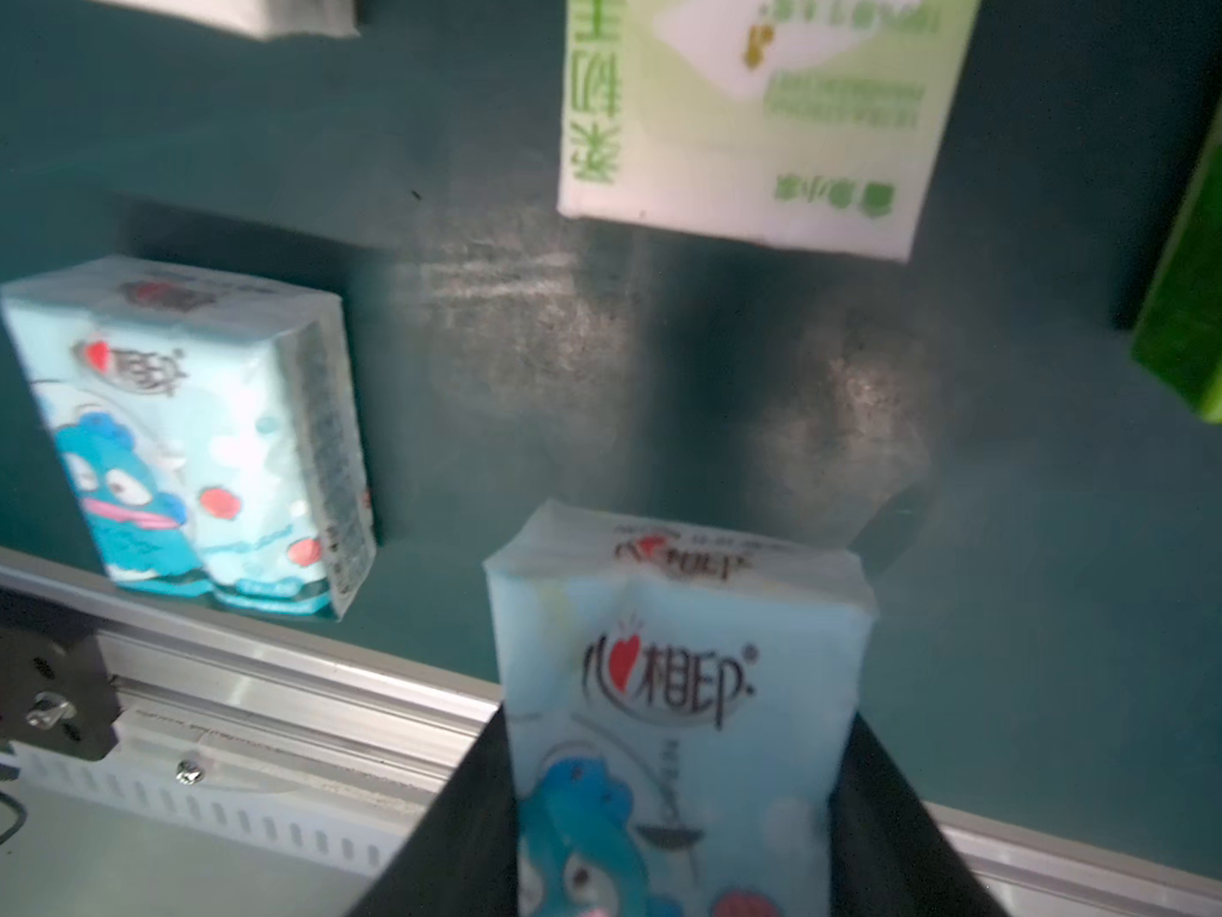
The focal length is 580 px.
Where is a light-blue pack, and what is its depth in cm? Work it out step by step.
Position in the image: (677, 699)
Endpoints: (506, 724), (851, 724)
Size in the image = 851 - 506 = 345 px
Physical size ≈ 4.3 cm
Depth = focal length * physical size / size in the image = 580 * 4.3 / 345 = 7.2 cm
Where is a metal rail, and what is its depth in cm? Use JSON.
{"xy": [292, 673], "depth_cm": 19.0}
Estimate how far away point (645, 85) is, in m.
0.079
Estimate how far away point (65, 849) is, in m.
0.263
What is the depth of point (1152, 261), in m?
0.106
